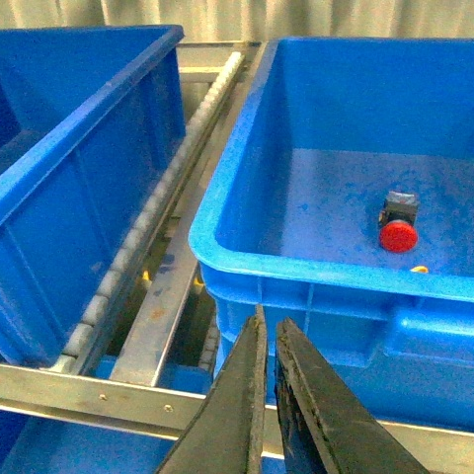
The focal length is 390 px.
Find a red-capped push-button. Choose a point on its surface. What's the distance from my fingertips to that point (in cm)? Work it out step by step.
Where the fingertips would meet: pixel (269, 329), depth ≈ 10.0 cm
Red-capped push-button: pixel (399, 224), depth ≈ 43.3 cm
Forward = object depth − fingertip depth = 43.3 − 10.0 = 33.3 cm
Right of the fingertips ≈ 17.0 cm
Down from the fingertips ≈ -4.0 cm
Distance = √(forward² + right² + down²) = √(33.3² + 17.0² + (-4.0)²) = 37.6 cm
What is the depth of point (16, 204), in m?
0.260
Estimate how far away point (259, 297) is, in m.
0.200
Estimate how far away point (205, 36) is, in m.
1.113
